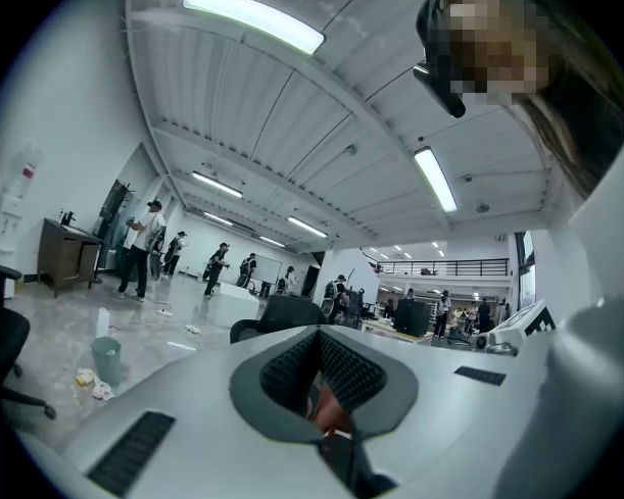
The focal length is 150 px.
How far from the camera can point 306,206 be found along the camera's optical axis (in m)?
3.77

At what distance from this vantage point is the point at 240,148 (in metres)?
2.28

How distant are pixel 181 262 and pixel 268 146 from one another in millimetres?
4996

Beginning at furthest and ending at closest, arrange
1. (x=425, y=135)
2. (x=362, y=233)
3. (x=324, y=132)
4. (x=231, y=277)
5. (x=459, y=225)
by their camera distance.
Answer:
(x=231, y=277) > (x=362, y=233) > (x=459, y=225) > (x=324, y=132) > (x=425, y=135)

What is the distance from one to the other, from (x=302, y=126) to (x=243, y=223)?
419.0cm

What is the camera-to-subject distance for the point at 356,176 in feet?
7.64

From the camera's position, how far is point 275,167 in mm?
2638

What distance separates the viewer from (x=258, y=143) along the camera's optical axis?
211.6 cm

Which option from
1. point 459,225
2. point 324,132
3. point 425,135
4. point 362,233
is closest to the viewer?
point 425,135

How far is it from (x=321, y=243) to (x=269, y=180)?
3058mm

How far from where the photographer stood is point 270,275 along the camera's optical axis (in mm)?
5102

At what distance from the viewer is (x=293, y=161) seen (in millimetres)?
2388

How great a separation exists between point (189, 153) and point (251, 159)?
159.6 centimetres

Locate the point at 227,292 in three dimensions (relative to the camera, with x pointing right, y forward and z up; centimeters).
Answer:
(-165.9, 275.5, -83.2)

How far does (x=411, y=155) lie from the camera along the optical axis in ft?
5.21

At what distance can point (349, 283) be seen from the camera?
513.2cm

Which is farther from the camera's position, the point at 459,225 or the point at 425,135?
the point at 459,225

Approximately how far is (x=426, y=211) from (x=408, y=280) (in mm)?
4216

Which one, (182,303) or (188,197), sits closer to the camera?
(182,303)

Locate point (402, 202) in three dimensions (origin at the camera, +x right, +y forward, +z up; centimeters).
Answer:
(168.4, 255.6, 88.5)

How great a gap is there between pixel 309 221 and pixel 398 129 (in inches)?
137.76

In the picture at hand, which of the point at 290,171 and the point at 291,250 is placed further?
the point at 291,250

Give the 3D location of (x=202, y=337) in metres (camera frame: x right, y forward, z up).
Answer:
(-1.571, 1.771, -1.246)
